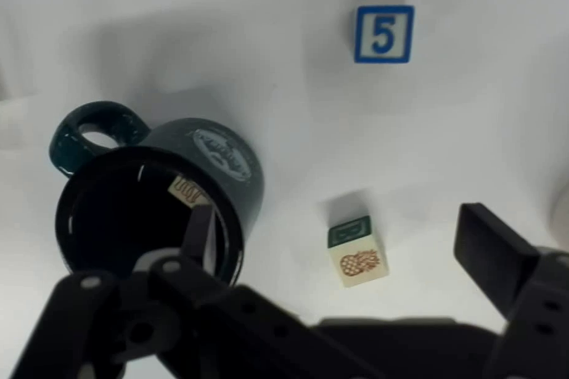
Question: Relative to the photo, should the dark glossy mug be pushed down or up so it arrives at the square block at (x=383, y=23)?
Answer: up

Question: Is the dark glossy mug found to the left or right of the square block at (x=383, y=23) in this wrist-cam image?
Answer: left

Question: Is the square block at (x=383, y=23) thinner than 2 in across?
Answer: Yes

